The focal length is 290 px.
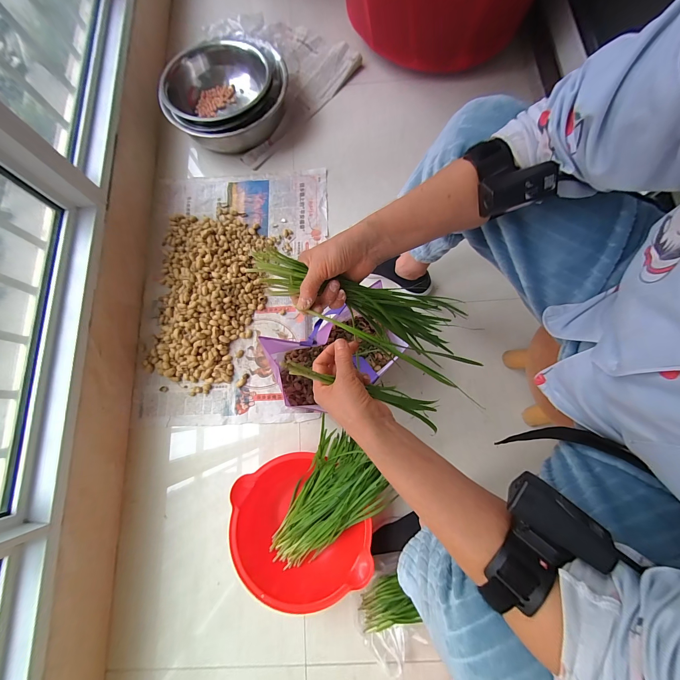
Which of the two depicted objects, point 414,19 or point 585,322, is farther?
point 414,19

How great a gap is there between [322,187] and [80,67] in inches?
29.57

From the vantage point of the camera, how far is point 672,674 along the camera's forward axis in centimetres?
16.0

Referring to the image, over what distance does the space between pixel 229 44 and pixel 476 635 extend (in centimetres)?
142.0

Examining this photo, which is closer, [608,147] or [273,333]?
[608,147]

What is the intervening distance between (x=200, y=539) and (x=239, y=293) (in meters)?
0.643

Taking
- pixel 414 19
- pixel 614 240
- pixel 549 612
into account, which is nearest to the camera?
pixel 549 612

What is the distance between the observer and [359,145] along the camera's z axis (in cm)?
94.0

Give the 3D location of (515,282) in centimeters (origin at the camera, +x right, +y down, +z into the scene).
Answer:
(26.8, -8.8, 44.4)

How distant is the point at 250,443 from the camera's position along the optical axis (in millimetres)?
745

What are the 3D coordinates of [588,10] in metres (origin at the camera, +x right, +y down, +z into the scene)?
(0.784, -1.040, 0.921)

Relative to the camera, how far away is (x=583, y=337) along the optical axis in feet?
1.177

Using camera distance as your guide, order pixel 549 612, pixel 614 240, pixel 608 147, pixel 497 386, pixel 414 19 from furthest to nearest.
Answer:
pixel 414 19 > pixel 497 386 > pixel 614 240 > pixel 608 147 > pixel 549 612

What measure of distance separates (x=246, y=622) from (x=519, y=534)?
0.756 meters

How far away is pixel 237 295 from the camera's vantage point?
80.4cm

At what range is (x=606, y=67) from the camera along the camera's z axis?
0.220m

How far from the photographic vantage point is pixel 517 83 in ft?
3.254

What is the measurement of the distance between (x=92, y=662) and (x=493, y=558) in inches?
37.59

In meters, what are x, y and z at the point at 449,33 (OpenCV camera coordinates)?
(0.313, -0.874, 0.832)

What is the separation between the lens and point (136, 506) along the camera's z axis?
2.485 feet

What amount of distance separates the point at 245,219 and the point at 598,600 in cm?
99.0

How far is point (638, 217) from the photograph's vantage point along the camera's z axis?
0.347 metres

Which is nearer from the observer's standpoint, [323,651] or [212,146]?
[323,651]
